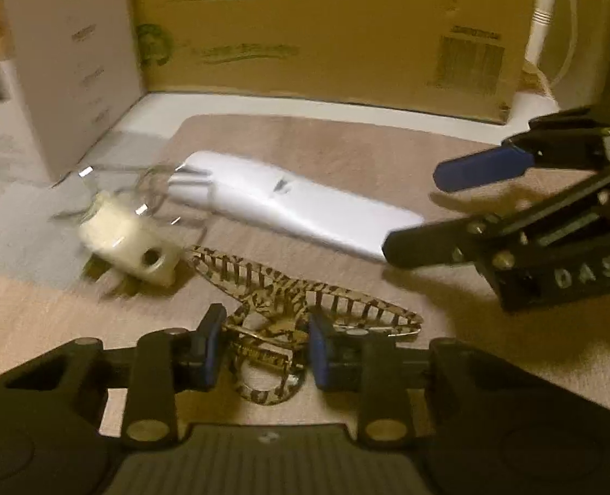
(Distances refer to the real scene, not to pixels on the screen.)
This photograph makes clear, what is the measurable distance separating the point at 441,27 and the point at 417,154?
0.324 ft

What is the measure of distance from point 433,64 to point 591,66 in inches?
25.94

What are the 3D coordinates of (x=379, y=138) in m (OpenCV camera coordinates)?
(0.054, -0.077, 0.281)

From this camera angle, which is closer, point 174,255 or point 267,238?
point 174,255

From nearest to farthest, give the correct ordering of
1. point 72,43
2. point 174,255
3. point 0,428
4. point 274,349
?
point 0,428
point 274,349
point 174,255
point 72,43

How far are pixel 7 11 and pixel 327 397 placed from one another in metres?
0.244

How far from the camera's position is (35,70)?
181 mm

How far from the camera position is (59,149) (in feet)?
0.733

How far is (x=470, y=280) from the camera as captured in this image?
0.199 m

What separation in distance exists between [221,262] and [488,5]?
0.844ft

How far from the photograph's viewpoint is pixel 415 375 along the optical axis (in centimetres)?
9.8

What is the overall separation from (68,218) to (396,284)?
0.186 m

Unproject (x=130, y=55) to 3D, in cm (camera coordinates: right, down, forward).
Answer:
(-13.6, -15.0, 27.3)

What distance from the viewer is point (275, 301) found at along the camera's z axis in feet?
0.528

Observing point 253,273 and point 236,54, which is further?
point 236,54

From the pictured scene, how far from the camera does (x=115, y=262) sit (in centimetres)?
15.4

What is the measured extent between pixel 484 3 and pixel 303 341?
10.36 inches

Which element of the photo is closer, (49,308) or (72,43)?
(49,308)

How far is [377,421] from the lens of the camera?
0.068 m

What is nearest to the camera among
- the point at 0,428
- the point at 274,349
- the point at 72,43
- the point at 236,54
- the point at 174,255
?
the point at 0,428

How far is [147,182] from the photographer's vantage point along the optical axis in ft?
0.769

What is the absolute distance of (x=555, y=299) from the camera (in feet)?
0.343

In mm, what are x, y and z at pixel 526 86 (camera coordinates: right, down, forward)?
(246, -168, 373)
